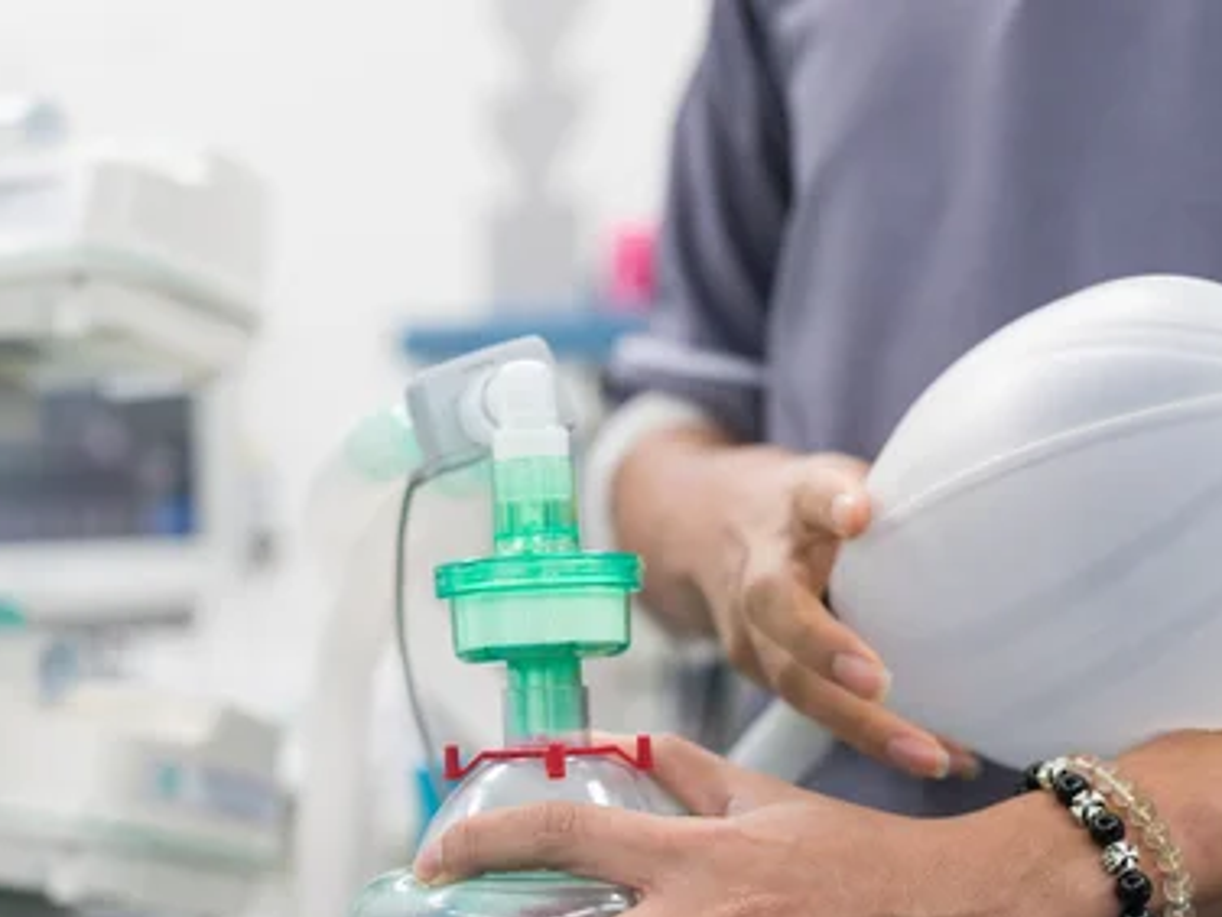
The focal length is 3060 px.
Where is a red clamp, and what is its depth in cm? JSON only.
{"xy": [547, 756], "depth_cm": 75.6}
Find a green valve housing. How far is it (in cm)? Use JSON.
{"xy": [537, 570], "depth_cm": 74.0}
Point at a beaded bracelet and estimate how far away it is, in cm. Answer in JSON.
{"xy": [1116, 866], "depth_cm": 75.5}
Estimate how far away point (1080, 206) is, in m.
0.879
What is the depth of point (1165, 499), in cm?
75.7
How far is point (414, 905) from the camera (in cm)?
75.0
